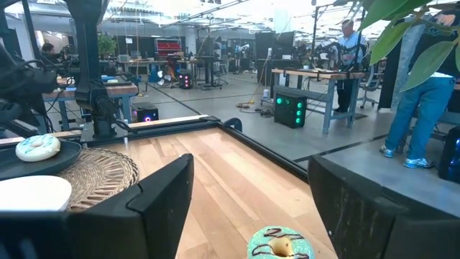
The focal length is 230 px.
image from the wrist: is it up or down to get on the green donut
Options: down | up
down
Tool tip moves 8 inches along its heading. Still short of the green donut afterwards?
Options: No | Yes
No
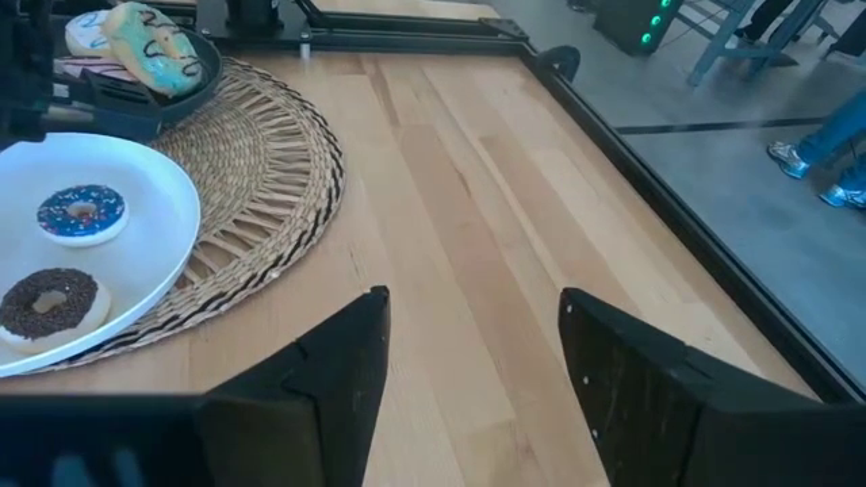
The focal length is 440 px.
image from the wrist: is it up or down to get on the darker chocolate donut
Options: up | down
down
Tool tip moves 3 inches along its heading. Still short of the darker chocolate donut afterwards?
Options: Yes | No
Yes
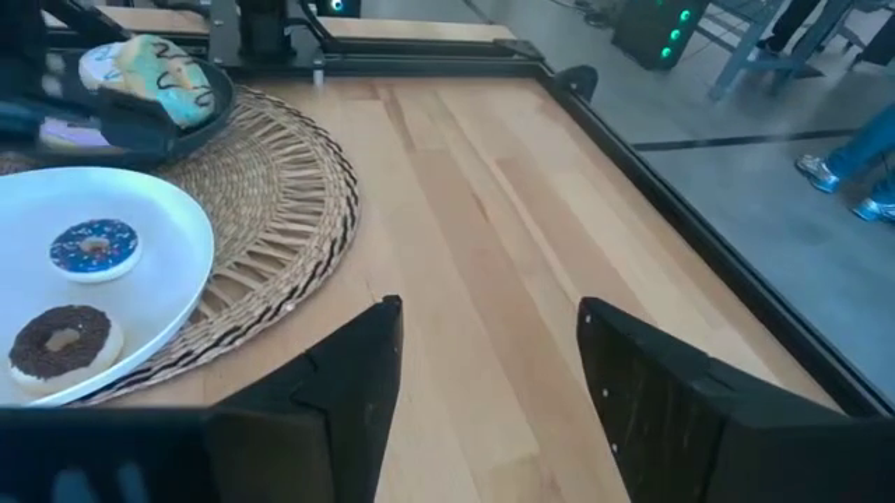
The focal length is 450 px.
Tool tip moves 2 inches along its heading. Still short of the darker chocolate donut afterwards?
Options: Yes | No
Yes
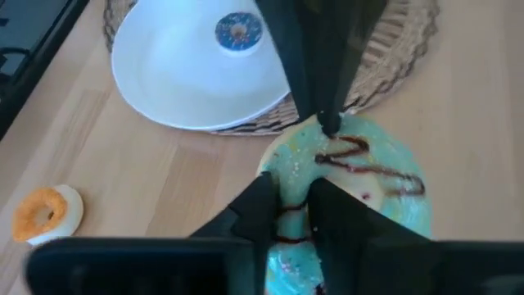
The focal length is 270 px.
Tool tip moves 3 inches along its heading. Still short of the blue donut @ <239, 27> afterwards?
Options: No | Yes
Yes
